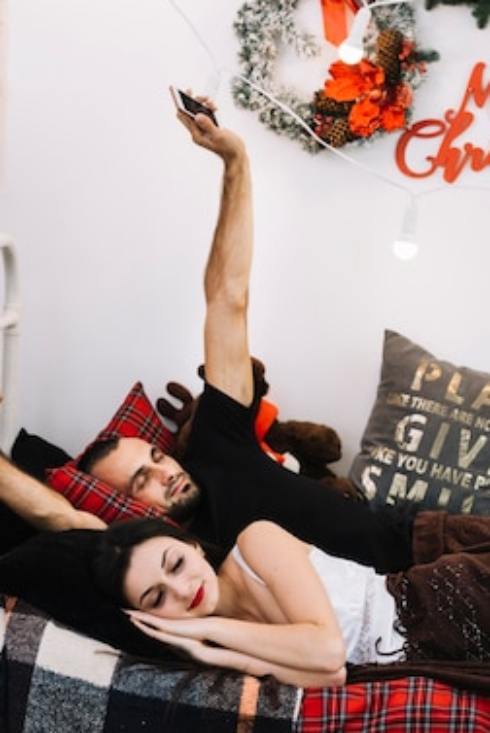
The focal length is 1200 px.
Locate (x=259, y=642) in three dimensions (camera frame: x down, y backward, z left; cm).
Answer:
(45, -197, -2)

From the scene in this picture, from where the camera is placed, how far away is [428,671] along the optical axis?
198cm

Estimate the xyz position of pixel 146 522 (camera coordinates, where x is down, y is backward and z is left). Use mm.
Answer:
(268, -2092, 169)

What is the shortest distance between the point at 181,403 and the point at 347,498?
21.9 inches

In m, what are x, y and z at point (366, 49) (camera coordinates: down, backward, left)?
(-0.70, -2.64, -0.27)

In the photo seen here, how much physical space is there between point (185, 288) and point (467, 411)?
0.75m

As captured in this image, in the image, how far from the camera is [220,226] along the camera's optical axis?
247 cm

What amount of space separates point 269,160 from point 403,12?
1.48ft

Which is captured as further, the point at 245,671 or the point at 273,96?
the point at 273,96

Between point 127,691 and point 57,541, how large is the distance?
30 centimetres

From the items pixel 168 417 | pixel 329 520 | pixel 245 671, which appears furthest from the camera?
pixel 168 417

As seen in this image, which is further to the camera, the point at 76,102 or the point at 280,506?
the point at 76,102

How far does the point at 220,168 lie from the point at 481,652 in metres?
1.29

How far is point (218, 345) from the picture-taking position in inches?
97.8

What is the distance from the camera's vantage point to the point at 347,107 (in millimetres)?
2673

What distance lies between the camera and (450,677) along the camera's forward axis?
6.41 feet

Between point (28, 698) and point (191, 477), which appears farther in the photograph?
point (191, 477)

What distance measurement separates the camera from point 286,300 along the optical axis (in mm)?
2823

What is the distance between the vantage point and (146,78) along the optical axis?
2.81 m

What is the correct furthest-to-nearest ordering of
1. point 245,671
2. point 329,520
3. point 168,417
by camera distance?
point 168,417, point 329,520, point 245,671

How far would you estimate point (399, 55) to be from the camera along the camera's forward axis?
8.55ft

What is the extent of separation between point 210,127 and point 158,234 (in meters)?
0.54

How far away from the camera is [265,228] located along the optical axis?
2806mm
